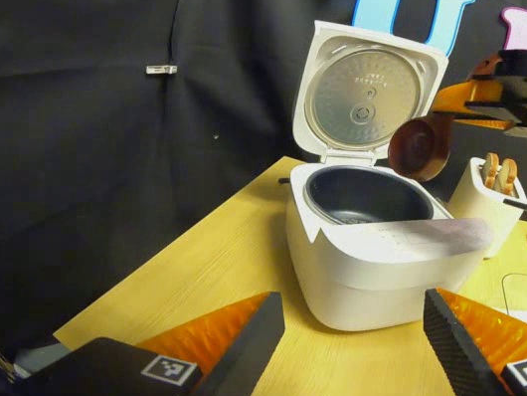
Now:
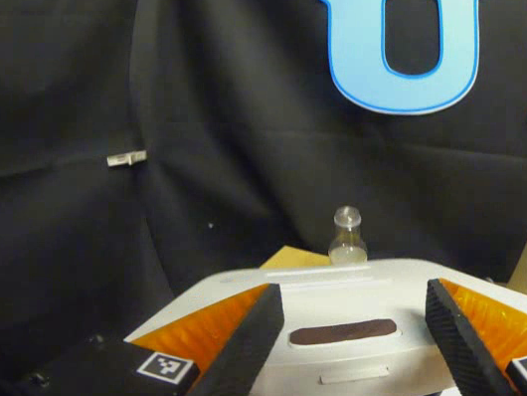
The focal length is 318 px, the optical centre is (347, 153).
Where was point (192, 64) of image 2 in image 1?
[236, 4]
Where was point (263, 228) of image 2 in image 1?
[264, 143]
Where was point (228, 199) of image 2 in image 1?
[240, 115]
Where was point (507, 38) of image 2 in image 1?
[476, 35]
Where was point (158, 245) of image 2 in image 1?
[164, 151]
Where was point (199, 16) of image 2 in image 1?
out of view
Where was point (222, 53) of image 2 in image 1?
[266, 1]
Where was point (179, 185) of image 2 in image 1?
[199, 100]
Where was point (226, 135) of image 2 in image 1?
[253, 64]
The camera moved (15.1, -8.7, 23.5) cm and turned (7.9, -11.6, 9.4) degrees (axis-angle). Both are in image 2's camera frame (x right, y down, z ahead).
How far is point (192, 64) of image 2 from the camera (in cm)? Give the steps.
Match in image 1: (236, 4)
Lens distortion: too large to triangulate
Depth by eye ≈ 66.0 cm
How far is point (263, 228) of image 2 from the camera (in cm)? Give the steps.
Match in image 1: (264, 143)
Lens distortion: too large to triangulate
Depth by eye ≈ 72.0 cm
